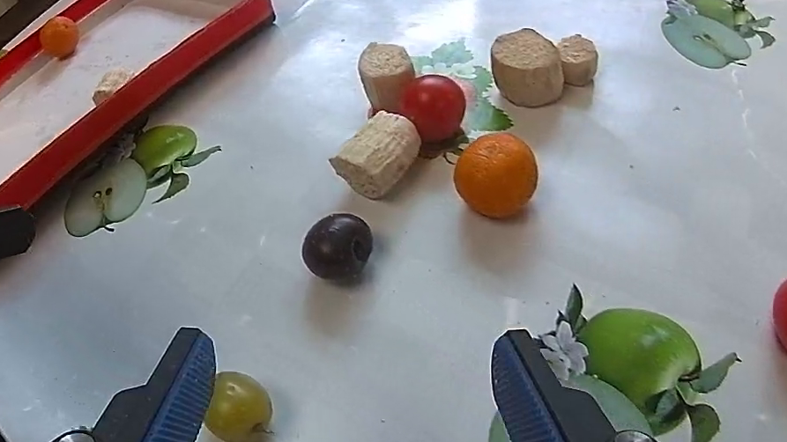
What width must the gripper clear to close on the red tomato at column 435, row 102 in centimeters?
=> 2.8
What width must the gripper clear to close on the orange at column 494, row 173 in centimeters?
=> 3.3
Find the depth of the orange at column 494, row 173. Report lengths in centimeters.
=> 20.8
What's the range from the camera to the red tomato at column 435, row 102 in centimeters?
=> 24.4
How far is the orange at column 494, row 173 to the red tomato at column 435, row 102 in centimeters?
=> 5.2
